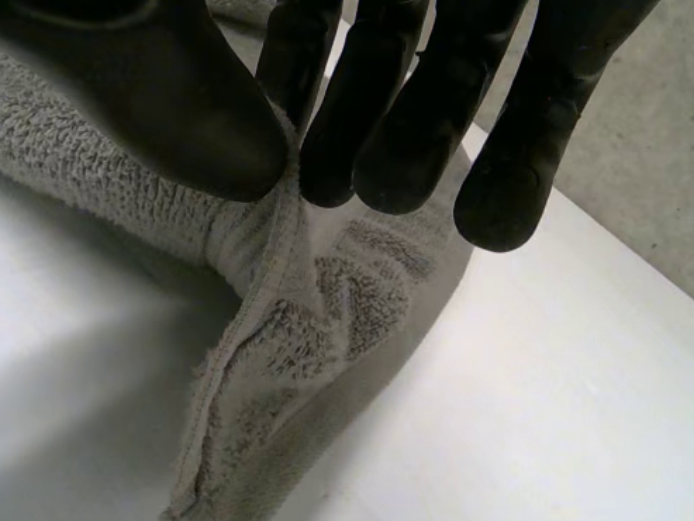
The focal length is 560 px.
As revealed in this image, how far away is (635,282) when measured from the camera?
1.724ft

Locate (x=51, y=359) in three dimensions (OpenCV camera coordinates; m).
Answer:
(-0.083, 0.028, 0.152)

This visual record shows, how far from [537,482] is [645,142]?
0.483 meters

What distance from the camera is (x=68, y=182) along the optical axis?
7.08 inches

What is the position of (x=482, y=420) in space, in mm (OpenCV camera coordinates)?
(58, 68, 242)

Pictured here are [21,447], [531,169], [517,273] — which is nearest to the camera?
[531,169]

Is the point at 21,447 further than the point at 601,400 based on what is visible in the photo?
No

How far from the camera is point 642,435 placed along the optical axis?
309mm

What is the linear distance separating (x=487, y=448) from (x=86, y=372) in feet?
0.520

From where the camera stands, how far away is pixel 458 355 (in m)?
0.266

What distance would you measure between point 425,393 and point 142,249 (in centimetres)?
12.7

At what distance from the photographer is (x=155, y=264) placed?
0.198m

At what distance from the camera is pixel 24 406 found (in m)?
0.140

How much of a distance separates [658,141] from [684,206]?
7.4cm

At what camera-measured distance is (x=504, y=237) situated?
0.113 m

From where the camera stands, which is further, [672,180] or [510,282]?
[672,180]

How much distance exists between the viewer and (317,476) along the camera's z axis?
0.176 metres

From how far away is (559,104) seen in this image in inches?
4.42

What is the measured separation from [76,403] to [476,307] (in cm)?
21.8

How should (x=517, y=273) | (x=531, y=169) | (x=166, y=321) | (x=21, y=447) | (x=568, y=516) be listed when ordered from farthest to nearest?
(x=517, y=273)
(x=568, y=516)
(x=166, y=321)
(x=21, y=447)
(x=531, y=169)

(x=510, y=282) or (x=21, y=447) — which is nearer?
(x=21, y=447)

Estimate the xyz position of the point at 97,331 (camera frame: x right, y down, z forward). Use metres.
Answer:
(-0.076, 0.022, 0.166)

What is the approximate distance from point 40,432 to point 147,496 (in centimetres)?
3.2
